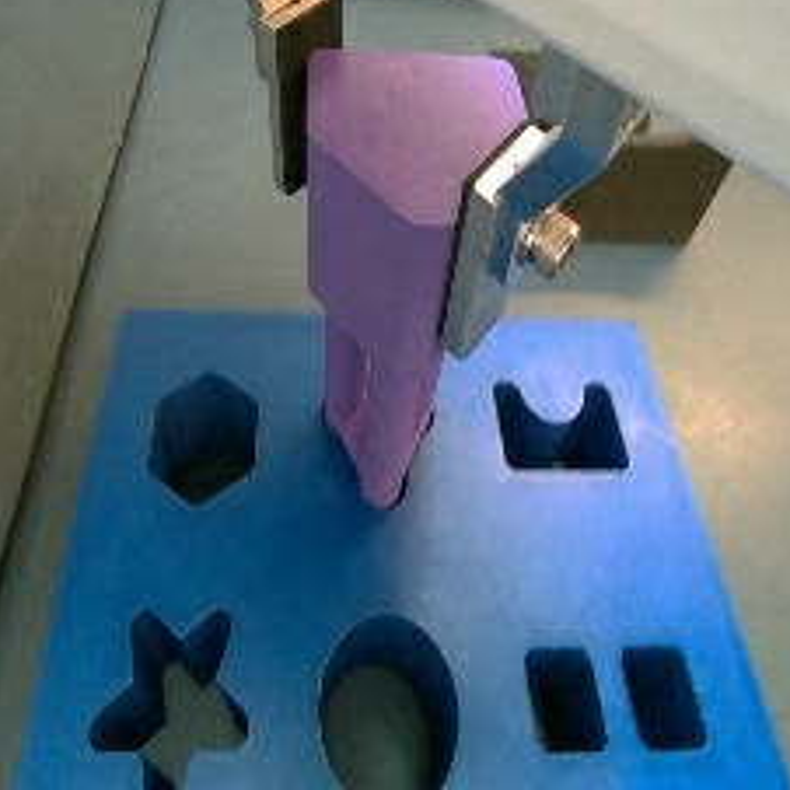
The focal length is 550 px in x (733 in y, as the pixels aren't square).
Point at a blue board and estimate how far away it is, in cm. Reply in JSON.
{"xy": [547, 585], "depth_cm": 18.8}
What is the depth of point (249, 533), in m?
0.19
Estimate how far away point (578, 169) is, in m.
0.10
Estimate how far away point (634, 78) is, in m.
0.07
